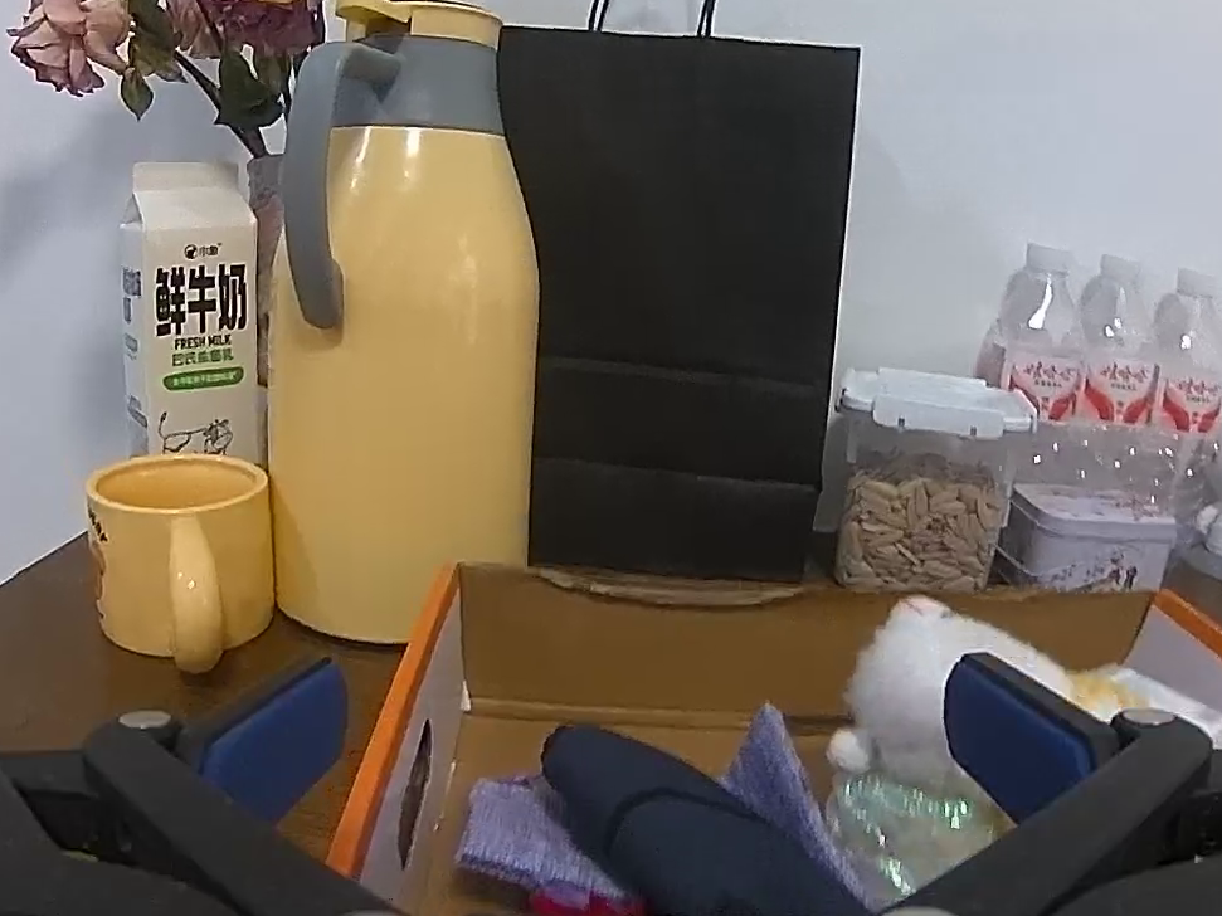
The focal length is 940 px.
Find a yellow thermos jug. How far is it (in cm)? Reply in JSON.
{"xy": [404, 359], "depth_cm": 42.3}
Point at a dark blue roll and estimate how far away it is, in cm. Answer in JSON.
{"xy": [656, 818], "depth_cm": 24.8}
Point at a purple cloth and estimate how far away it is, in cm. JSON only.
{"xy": [517, 831], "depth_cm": 26.9}
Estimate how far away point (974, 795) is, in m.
0.258
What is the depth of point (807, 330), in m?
0.549
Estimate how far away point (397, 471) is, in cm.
43.3
